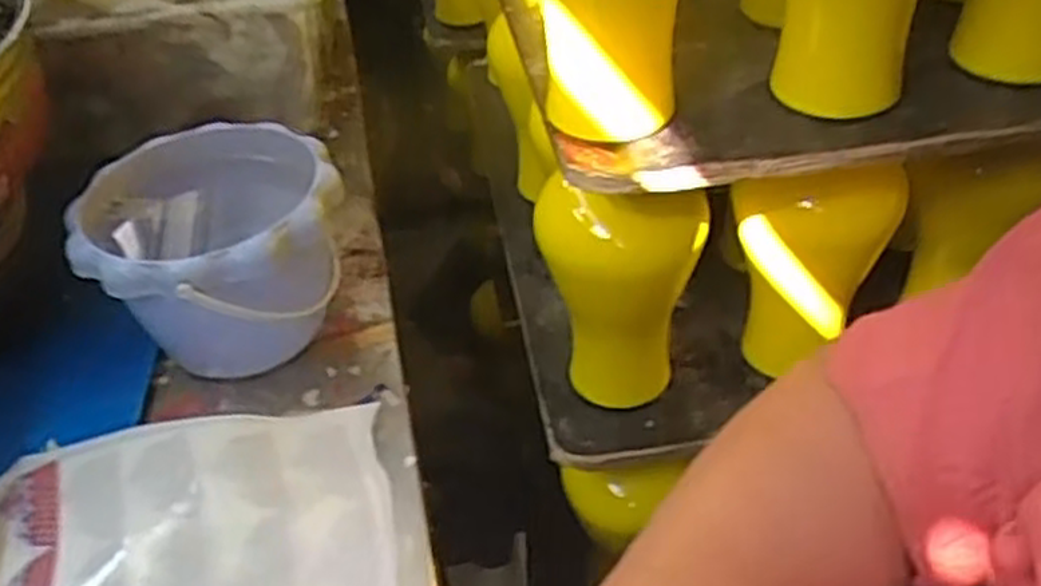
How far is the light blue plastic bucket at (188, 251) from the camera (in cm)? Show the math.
Opposite edges: (64, 249), (335, 249)
Actual span ≈ 17.4 cm
Span in the image = 335 - 64 = 271 px
Focal length ≈ 970 px
Depth = focal length · actual span / span in the image = 970 · 17.4 / 271 = 62.3 cm
